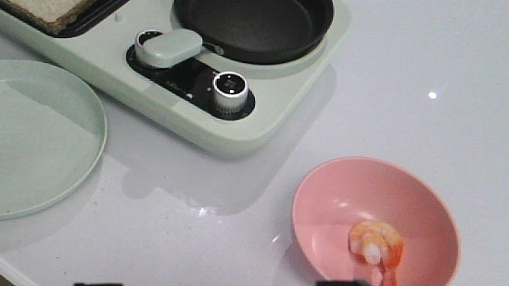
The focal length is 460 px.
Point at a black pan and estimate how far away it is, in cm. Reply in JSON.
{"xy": [254, 21], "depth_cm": 48.3}
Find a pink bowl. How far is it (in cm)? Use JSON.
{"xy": [349, 189], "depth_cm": 40.8}
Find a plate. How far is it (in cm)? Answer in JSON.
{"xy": [11, 133], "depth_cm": 43.8}
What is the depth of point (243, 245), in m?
0.408
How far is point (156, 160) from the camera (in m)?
0.445
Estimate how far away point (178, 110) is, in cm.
40.2
